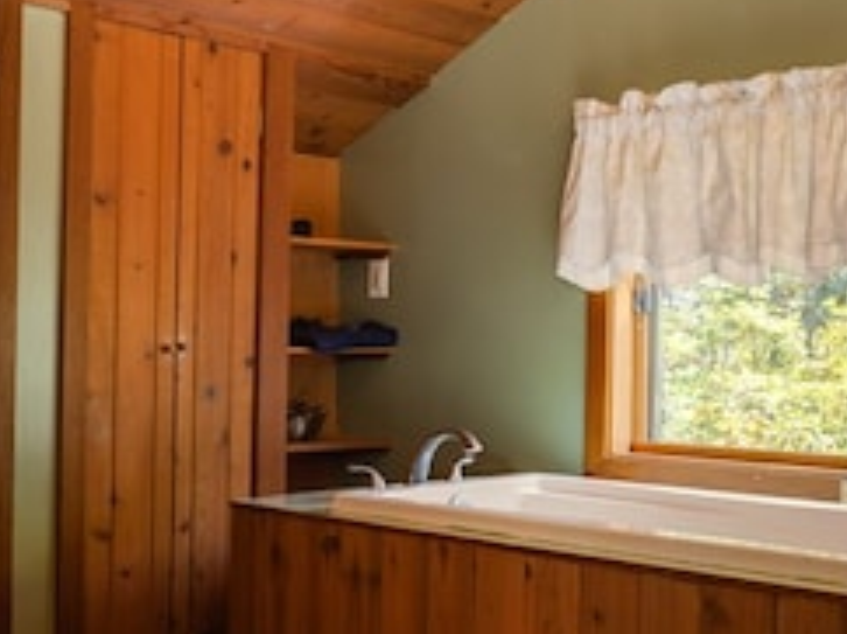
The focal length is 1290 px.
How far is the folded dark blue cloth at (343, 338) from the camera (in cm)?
460.2
